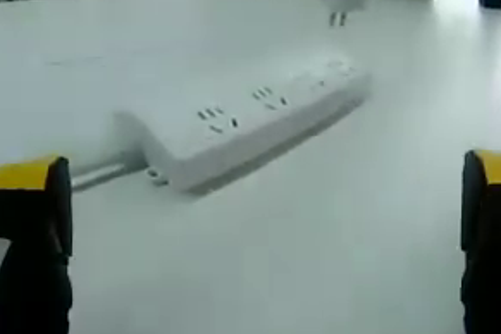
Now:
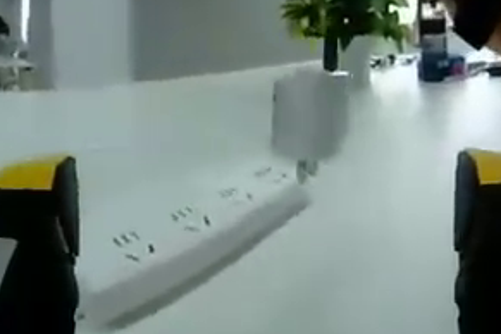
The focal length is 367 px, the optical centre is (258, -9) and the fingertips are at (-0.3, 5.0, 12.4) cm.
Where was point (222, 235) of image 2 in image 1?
[298, 114]
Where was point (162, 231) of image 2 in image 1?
[245, 107]
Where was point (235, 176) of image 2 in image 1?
[307, 65]
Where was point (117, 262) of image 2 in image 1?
[202, 133]
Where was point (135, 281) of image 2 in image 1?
[218, 151]
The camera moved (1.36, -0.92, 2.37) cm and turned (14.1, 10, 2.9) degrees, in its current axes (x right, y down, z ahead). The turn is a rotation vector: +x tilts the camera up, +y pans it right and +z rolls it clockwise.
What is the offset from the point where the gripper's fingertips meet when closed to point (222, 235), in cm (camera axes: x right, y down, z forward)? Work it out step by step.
Match in image 1: (298, 114)
Lens distortion: too large to triangulate
Estimated depth ≈ 18.7 cm
Right of the camera ≈ -2.2 cm
Down from the camera ≈ 14.8 cm
Offset = (right, down, depth) - fingertips = (-2.2, 14.8, 18.7) - (-0.3, 5.0, 12.4) = (-1.9, 9.8, 6.3) cm
Between the fingers? no
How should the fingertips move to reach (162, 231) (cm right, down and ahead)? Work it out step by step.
Match in image 1: (245, 107)
Lens distortion: too large to triangulate
Estimated depth ≈ 17.4 cm
Right of the camera ≈ -5.5 cm
Down from the camera ≈ 13.9 cm
Offset = (right, down, depth) - fingertips = (-5.5, 13.9, 17.4) - (-0.3, 5.0, 12.4) = (-5.2, 8.9, 5.0) cm
Between the fingers? no
